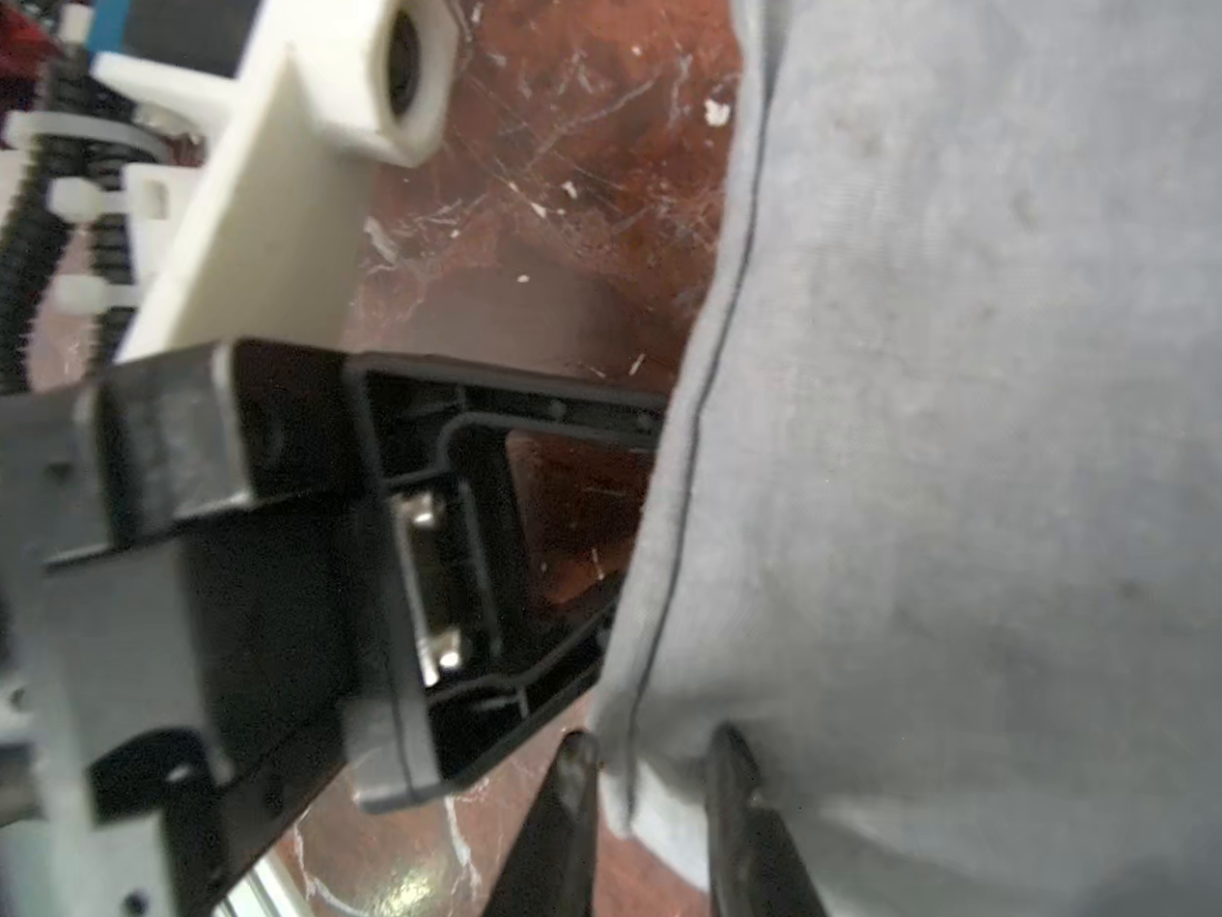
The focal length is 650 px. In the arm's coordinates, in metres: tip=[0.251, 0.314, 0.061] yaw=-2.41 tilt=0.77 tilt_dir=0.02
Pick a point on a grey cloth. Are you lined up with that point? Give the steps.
Grey cloth: pixel (1114, 573)
Where the gripper would land, going straight down: (653, 747)
Gap right in the image ≈ 0.057 m
Gap up in the image ≈ 0.029 m
Image right, in the arm's axes = (cos(yaw), sin(yaw)) = (cos(-2.41), sin(-2.41)) = (-0.744, -0.668)
Image up, in the arm's axes = (-sin(yaw), cos(yaw)) = (0.668, -0.744)
Move = gap right × image right + gap up × image up = 0.057 × (-0.744, -0.668) + 0.029 × (0.668, -0.744) = (-0.023, -0.060) m
Target = tip + move = (0.251, 0.314) + (-0.023, -0.060) = (0.228, 0.254) m
Distance to move = √((-0.023)² + (-0.060)²) = 0.064 m
Lined up (within 0.02 m)? 0.064 ≥ 0.02, so no
